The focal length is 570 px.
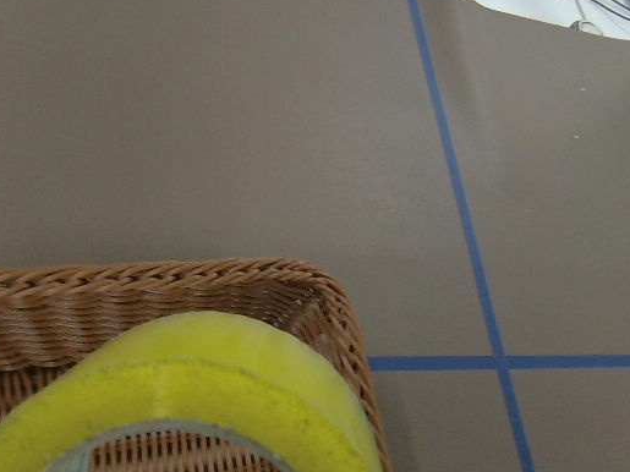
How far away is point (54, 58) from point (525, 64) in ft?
1.500

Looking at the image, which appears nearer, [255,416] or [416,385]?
[255,416]

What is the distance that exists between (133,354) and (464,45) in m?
0.546

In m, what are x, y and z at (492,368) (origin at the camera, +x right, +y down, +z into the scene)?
(0.130, 0.097, 0.415)

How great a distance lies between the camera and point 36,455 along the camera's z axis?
115mm

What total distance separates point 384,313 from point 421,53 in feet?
0.925

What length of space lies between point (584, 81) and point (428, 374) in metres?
0.414

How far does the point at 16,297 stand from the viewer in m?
0.272

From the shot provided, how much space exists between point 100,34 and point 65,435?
39.6 cm

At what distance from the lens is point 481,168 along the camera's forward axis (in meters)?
0.509

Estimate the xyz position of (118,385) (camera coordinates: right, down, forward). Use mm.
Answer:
(-39, 30, 113)

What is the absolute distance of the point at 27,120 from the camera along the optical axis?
1.268ft

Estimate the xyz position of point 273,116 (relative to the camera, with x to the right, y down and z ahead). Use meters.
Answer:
(-0.033, -0.096, 0.458)

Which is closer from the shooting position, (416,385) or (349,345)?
(349,345)

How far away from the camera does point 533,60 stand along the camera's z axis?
611mm

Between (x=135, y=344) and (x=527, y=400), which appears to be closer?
(x=135, y=344)

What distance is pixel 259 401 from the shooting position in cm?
11.4

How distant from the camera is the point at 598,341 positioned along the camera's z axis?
0.459 meters

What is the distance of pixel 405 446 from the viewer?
14.38 inches

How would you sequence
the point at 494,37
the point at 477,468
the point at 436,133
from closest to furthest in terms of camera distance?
the point at 477,468
the point at 436,133
the point at 494,37

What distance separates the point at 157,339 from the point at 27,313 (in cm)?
18.7

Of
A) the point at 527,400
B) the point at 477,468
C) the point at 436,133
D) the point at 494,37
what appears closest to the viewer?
the point at 477,468

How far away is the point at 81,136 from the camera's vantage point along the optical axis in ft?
1.293
